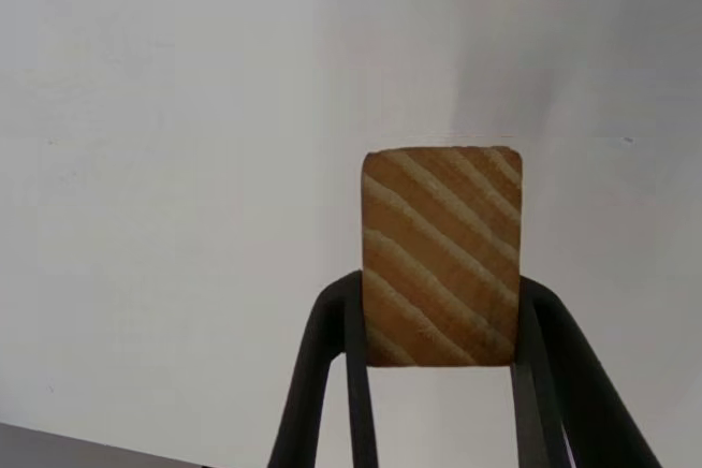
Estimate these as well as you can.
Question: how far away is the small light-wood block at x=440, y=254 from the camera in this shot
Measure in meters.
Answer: 0.109 m.

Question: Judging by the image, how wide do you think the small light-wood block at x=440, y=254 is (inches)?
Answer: 1.0 in.

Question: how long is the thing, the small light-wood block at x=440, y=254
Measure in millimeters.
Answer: 35 mm.

